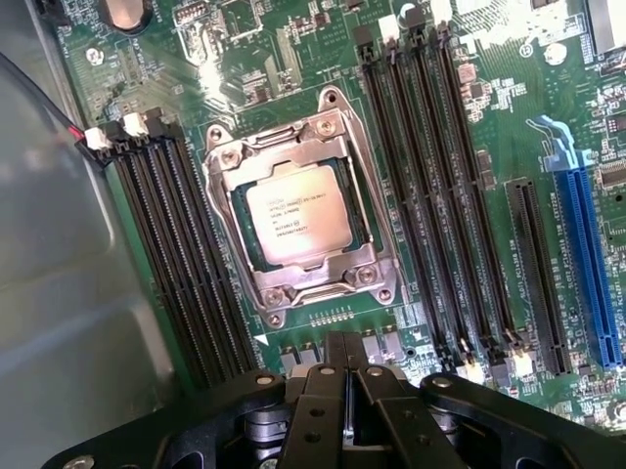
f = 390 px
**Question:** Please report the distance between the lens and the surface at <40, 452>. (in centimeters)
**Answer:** 13.4

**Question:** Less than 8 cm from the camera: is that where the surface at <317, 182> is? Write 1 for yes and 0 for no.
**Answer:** 0

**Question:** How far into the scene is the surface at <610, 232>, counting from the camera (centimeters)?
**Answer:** 16.8

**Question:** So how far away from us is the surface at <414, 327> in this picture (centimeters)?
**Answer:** 18.7

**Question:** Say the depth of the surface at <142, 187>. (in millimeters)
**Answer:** 189

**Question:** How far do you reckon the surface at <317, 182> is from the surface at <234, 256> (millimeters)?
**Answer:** 57

